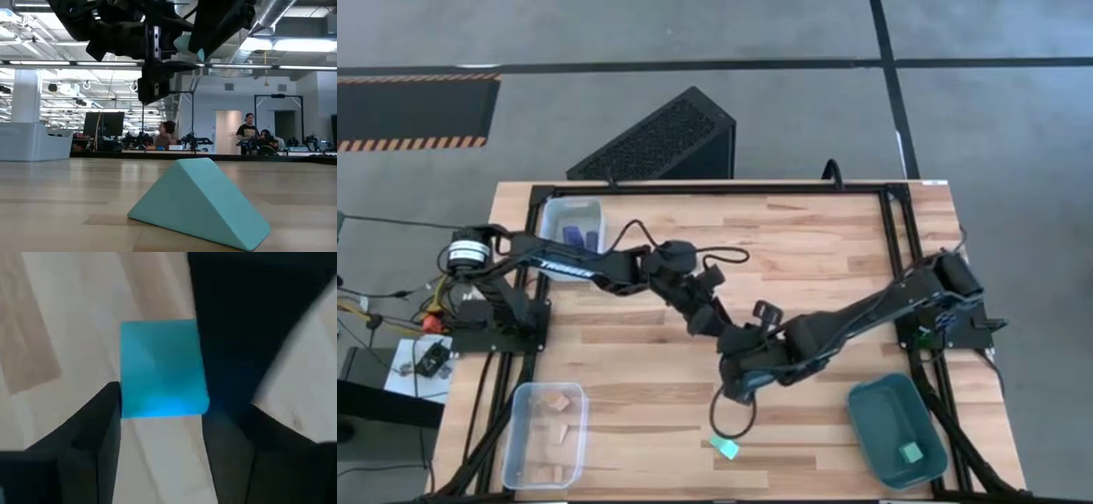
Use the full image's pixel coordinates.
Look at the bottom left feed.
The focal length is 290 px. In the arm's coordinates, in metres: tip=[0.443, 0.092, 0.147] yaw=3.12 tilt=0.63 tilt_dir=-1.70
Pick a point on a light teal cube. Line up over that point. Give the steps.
Light teal cube: pixel (163, 368)
Going straight down, the gripper lands at: (155, 393)
Gap right in the image ≈ 0.001 m
Gap up in the image ≈ 0.007 m
Image right, in the arm's axes = (cos(yaw), sin(yaw)) = (cos(3.12), sin(3.12)) = (-1.000, 0.022)
Image up, in the arm's axes = (-sin(yaw), cos(yaw)) = (-0.022, -1.000)
Move = gap right · image right + gap up · image up = 0.001 · (-1.000, 0.022) + 0.007 · (-0.022, -1.000) = (-0.001, -0.007) m
New position = tip + move = (0.443, 0.092) + (-0.001, -0.007) = (0.442, 0.085) m
Distance to move = √((-0.001)² + (-0.007)²) = 0.007 m
Lined up already (within 0.02 m)? 0.007 < 0.02, so yes
